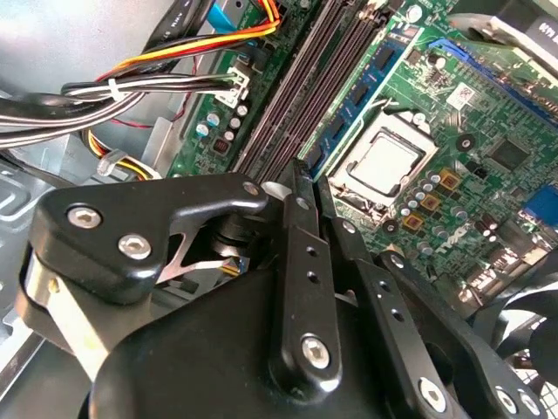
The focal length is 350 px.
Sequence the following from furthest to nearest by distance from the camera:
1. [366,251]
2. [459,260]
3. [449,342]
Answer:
[459,260] → [366,251] → [449,342]

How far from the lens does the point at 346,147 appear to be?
21.6cm

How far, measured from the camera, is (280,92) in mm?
194

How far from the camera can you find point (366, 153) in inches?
8.54

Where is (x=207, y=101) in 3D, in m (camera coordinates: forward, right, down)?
(0.209, -0.042, -0.064)

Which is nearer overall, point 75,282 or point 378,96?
point 75,282

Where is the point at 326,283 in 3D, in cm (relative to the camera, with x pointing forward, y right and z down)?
(8.7, 1.2, 1.9)

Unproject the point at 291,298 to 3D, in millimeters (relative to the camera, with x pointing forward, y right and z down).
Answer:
(76, 3, 20)

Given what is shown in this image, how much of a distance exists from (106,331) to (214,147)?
0.536 feet

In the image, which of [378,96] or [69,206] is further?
[378,96]

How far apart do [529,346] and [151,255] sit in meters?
0.208

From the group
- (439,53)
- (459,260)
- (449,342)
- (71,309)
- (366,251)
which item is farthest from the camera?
(459,260)

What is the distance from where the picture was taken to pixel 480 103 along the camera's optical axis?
0.204m

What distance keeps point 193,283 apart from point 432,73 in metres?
0.237

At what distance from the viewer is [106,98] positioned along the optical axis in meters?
0.157

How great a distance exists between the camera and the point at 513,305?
0.680 feet

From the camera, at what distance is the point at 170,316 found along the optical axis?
68 millimetres

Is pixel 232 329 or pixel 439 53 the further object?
pixel 439 53

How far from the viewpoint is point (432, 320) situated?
0.331 feet

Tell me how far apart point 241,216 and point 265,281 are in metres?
0.030

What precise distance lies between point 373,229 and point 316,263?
6.66 inches

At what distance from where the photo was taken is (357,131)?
21.1 cm

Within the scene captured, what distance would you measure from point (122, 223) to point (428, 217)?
0.219m
